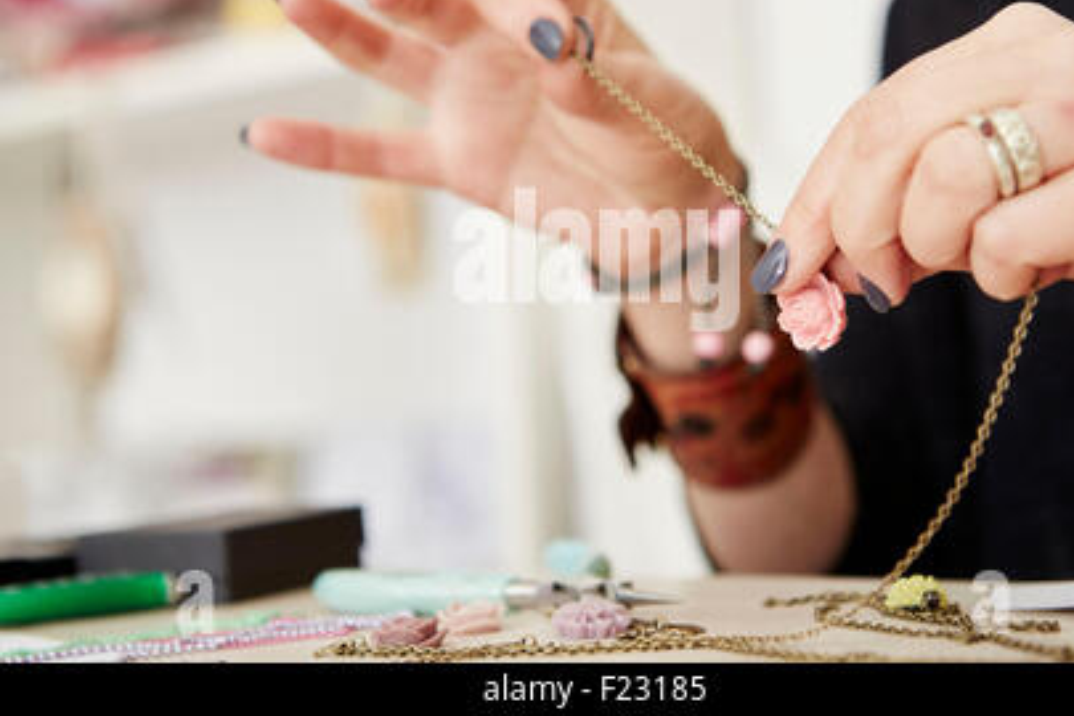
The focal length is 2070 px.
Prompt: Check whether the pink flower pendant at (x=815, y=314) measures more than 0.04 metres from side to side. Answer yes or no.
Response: No.

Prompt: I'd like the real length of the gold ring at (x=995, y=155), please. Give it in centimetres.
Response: 2.0 centimetres.

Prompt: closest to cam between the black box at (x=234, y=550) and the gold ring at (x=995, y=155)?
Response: The gold ring.

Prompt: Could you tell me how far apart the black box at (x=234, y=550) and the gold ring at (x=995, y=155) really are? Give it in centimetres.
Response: 27.8 centimetres.

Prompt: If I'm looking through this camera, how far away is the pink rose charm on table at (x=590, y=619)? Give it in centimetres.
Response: 50.7 centimetres.

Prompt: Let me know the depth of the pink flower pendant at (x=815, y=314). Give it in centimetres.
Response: 51.2 centimetres.

